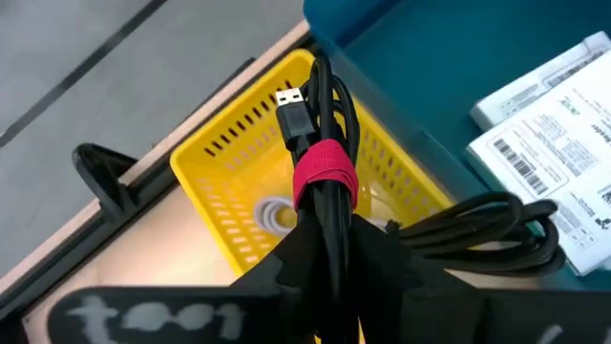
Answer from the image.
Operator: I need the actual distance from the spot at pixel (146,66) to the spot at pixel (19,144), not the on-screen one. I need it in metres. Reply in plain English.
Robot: That's roughly 0.784 m.
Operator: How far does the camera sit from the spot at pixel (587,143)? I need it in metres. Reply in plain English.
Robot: The spot at pixel (587,143) sits about 0.161 m away.
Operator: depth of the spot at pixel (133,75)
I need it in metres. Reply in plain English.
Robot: Looks like 1.448 m.
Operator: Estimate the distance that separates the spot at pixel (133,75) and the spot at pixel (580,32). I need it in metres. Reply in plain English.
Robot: Close to 1.641 m.
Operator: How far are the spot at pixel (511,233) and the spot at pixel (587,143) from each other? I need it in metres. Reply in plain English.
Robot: Straight line: 0.084 m.
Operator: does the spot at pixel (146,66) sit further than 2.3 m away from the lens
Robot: No
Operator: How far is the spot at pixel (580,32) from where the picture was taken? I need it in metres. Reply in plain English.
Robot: The camera is 0.206 m from the spot at pixel (580,32).
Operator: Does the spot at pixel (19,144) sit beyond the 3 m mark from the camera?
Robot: No
